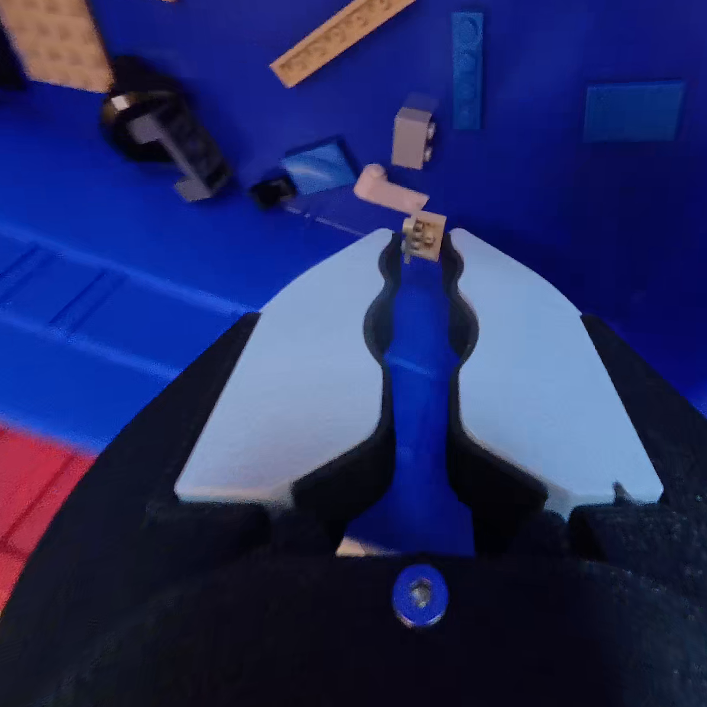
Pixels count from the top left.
> Tell me the distance from the camera to the blue strip located at (468,69). Use m. Tell me briefly.
The blue strip located at (468,69) sits about 0.115 m away.
> How far from the camera would you say the tan strip located at (344,26) is (m)? Tell me briefly.
It's about 0.118 m away.
> Say whether point (328,182) is located less than 0.32 m from the camera that shot this.
Yes
> Of point (217,622) and point (620,343), which is a longer way from the camera? Tell me briefly.
Point (620,343) is farther.
